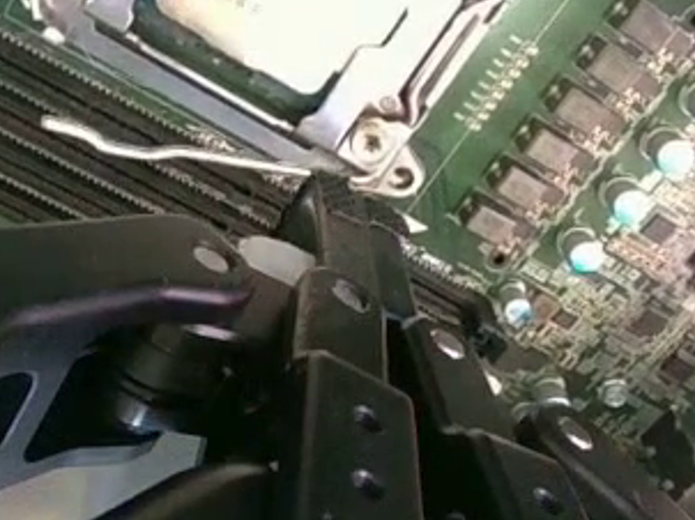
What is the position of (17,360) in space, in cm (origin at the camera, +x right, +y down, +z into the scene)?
(-3.2, 1.0, 8.5)

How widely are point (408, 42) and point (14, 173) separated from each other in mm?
89

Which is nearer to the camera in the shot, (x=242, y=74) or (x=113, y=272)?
(x=113, y=272)

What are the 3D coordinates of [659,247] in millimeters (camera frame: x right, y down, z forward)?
(73, -3, 220)

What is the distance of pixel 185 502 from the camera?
0.259 ft

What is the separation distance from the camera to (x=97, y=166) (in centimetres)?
19.8

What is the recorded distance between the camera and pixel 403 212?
0.211 m

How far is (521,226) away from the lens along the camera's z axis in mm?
215

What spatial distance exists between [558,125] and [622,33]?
0.89 inches

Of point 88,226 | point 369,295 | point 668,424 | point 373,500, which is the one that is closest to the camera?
point 373,500

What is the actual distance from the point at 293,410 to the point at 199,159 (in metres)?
0.116

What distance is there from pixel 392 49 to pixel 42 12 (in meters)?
0.070

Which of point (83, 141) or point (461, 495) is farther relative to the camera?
point (83, 141)

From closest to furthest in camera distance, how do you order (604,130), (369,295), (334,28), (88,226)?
(88,226)
(369,295)
(334,28)
(604,130)

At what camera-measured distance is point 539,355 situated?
0.233 metres

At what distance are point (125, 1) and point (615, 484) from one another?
0.411ft

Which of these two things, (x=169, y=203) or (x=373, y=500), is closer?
(x=373, y=500)

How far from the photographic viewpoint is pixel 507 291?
0.722 ft

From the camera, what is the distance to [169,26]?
18.2 centimetres

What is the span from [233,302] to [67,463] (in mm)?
27

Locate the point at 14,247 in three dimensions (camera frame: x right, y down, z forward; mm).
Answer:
(-34, -1, 92)

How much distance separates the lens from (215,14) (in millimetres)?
178

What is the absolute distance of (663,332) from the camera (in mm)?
233
